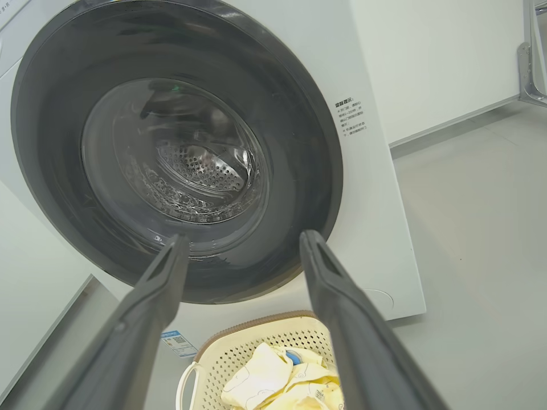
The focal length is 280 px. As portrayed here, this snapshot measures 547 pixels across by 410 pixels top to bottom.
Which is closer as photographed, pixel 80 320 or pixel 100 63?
pixel 100 63

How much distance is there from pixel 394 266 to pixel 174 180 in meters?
0.389

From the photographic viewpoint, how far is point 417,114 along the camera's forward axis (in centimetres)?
95.8

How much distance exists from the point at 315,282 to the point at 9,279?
129.0 cm

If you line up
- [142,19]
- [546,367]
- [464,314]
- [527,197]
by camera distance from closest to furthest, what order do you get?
[142,19] < [546,367] < [464,314] < [527,197]

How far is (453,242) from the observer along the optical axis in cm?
67.9

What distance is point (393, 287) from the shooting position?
506mm

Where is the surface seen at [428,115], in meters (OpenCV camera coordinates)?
(0.500, -0.293, 0.962)

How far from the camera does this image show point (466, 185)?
0.808 metres

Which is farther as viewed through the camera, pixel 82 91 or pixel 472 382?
pixel 472 382

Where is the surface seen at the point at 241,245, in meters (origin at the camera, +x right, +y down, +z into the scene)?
(-0.053, 0.065, 0.457)

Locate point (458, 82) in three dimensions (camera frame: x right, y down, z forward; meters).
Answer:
(0.568, -0.379, 0.910)

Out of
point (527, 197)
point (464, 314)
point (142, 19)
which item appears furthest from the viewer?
point (527, 197)

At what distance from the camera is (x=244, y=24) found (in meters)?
0.265

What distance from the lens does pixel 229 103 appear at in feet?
1.095

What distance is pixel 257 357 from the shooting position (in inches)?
21.17

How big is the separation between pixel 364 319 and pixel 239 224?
408 mm

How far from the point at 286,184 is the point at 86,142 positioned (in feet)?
0.975

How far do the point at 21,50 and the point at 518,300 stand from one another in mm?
857

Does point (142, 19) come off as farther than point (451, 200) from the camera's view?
No

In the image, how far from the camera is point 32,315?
3.125ft

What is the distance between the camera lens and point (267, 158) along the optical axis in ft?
1.226

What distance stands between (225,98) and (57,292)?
3.934 feet
